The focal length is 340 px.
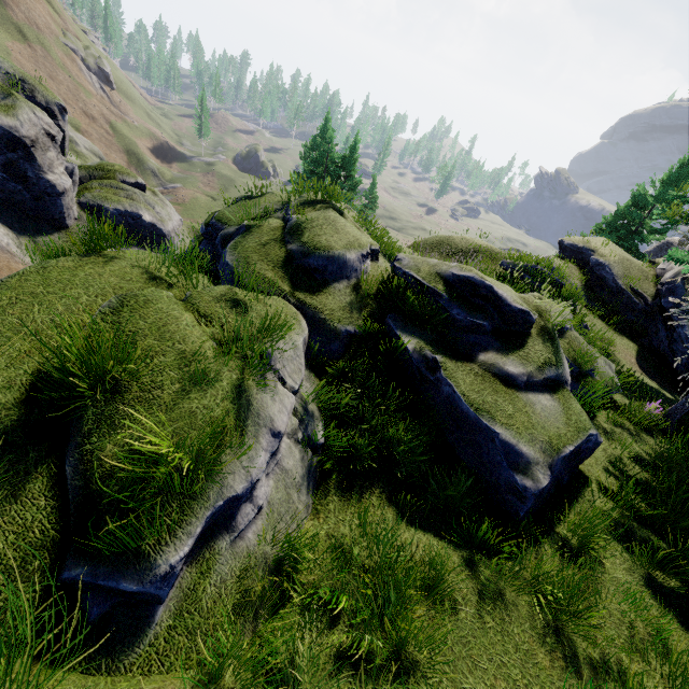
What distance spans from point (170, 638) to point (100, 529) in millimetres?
1255

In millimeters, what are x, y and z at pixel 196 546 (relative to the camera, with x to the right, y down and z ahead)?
(-1550, 2114, 3607)

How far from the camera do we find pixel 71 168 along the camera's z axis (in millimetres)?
14789

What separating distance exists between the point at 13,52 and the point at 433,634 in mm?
83356

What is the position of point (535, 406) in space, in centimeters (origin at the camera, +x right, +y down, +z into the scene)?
(368, 119, 663)

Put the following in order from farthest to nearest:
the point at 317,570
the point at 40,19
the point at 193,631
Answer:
the point at 40,19
the point at 317,570
the point at 193,631

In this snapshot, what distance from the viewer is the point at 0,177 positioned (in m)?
12.6

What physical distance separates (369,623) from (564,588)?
271cm

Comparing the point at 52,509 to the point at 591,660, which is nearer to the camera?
the point at 52,509

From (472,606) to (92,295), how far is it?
22.1 feet

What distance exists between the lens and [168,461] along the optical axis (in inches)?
130

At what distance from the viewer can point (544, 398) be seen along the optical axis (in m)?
6.90

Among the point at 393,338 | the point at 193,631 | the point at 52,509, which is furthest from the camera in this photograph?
the point at 393,338

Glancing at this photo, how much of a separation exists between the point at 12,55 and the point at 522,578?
272 ft

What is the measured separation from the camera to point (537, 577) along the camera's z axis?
16.3ft

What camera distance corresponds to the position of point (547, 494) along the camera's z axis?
6496 millimetres

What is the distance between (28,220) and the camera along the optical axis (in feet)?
45.1

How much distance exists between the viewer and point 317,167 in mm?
32156

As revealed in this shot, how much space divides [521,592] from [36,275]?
8133mm

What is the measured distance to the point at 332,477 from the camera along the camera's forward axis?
618cm

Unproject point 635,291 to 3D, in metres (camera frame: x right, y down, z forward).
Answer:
(14.45, -2.64, 17.09)

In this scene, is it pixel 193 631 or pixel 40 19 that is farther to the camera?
pixel 40 19

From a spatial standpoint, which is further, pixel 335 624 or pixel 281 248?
pixel 281 248
